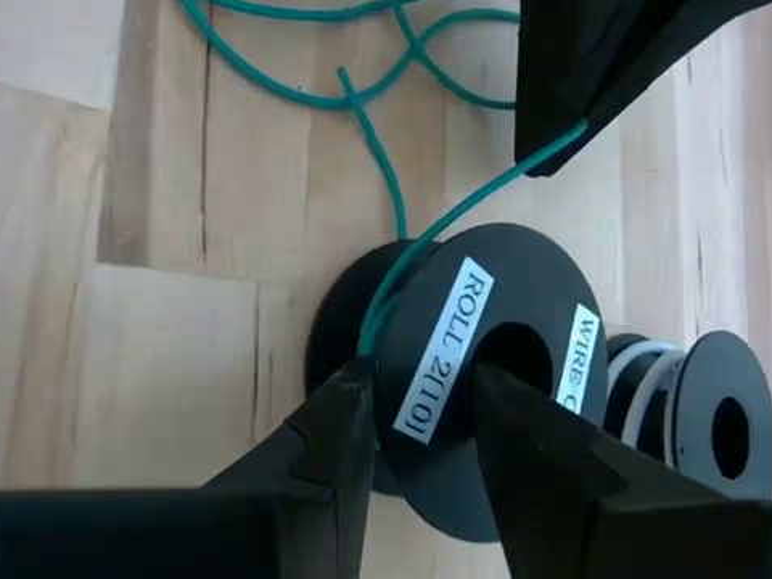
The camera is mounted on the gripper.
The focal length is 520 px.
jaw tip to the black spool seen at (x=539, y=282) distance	3 centimeters
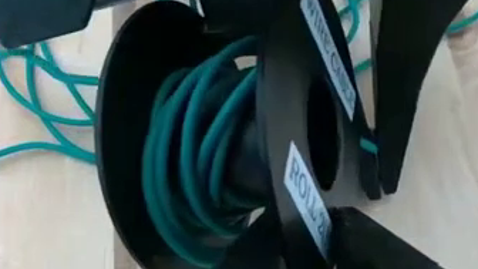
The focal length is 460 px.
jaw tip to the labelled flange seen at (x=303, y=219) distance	2 centimeters
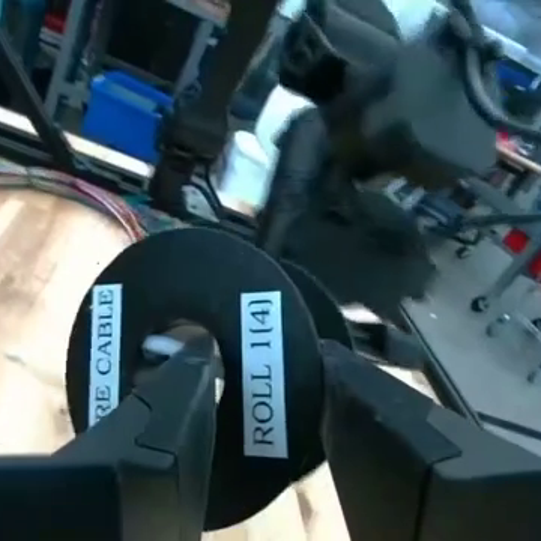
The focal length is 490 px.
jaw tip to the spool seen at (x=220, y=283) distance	2 centimeters
